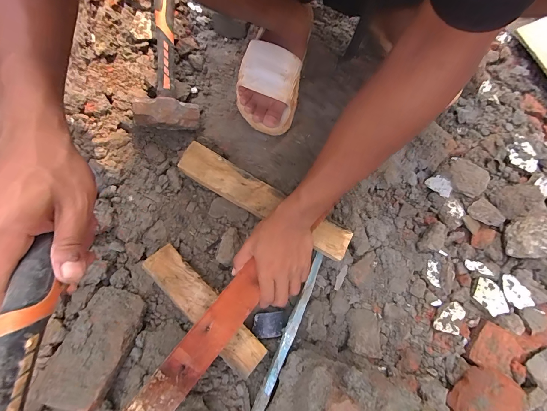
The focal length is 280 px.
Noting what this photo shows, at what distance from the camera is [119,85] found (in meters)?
0.519

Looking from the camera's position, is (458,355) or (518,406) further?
(458,355)

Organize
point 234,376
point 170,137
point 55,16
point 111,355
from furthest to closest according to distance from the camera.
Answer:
1. point 170,137
2. point 234,376
3. point 111,355
4. point 55,16

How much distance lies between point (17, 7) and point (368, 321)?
61.3 cm

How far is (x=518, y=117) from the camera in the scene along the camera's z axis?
625 millimetres

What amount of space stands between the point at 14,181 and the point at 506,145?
0.799 meters

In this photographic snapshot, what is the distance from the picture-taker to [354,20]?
0.628 meters

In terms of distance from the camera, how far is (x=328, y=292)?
53.2cm

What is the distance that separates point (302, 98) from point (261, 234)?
31.0cm

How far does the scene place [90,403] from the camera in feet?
1.244

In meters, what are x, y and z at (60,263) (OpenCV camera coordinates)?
(-0.148, 0.040, 0.197)

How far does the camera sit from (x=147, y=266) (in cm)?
47.8

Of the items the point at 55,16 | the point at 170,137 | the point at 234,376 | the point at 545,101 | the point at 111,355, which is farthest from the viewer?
the point at 545,101

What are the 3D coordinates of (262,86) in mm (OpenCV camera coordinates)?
(-20, -215, 515)

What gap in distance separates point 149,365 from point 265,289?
0.748ft

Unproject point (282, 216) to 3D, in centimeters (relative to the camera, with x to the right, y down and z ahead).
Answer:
(1.2, 1.6, 40.9)

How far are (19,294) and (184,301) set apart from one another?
309 mm

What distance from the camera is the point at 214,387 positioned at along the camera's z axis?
47.5cm

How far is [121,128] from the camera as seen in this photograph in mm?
505

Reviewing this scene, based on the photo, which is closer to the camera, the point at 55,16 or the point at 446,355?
the point at 55,16

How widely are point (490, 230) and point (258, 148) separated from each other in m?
0.480

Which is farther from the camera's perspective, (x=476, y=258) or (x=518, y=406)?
(x=476, y=258)

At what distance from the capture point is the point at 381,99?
0.958ft
